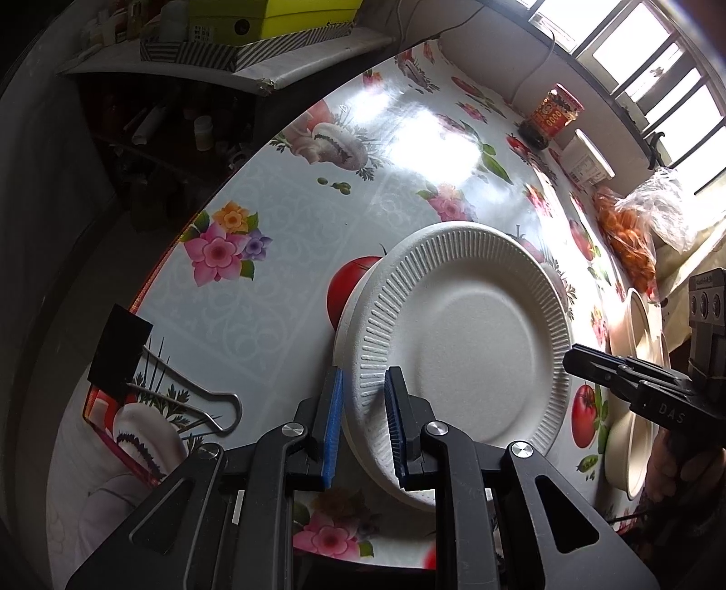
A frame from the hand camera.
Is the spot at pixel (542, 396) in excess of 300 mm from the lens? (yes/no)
No
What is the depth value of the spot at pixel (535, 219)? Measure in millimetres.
270 mm
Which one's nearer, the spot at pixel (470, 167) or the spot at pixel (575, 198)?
The spot at pixel (470, 167)
